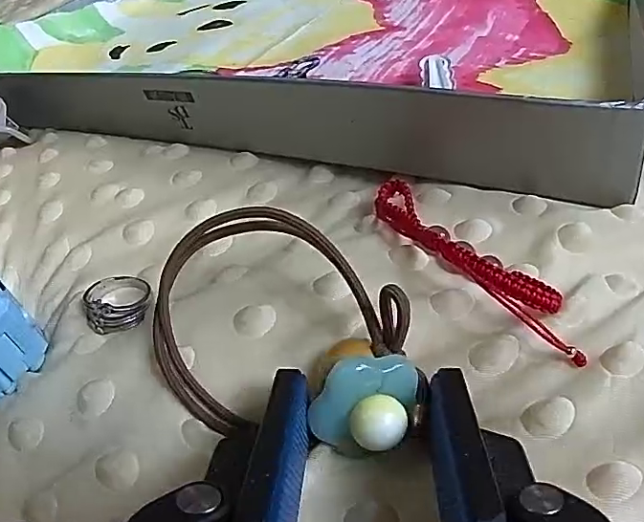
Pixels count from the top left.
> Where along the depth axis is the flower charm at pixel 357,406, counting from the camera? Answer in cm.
11.0cm
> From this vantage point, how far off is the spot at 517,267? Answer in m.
0.147m
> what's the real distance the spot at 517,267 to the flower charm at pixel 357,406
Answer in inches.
2.5in
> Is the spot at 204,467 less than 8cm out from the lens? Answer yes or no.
no
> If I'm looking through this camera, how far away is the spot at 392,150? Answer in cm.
18.3cm
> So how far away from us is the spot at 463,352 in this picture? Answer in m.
0.130m
